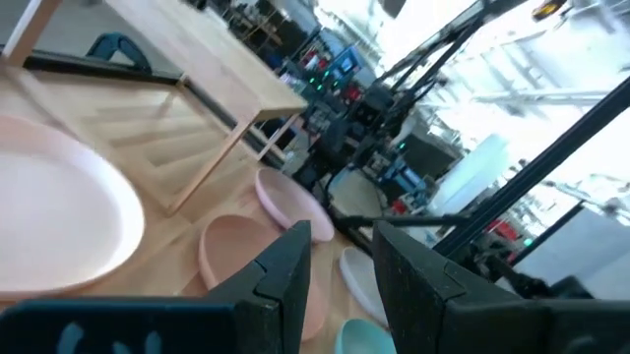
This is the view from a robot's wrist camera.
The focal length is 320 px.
the blue plate at pixel x=364, y=338 is the destination; in depth from the camera, the pale pink plate at pixel x=71, y=206 goes farther
The blue plate at pixel x=364, y=338, as compared with the pale pink plate at pixel x=71, y=206, is found further to the right in the image.
Toward the pale pink plate at pixel x=71, y=206, the blue plate at pixel x=364, y=338 must move in the image in this vertical direction: up.
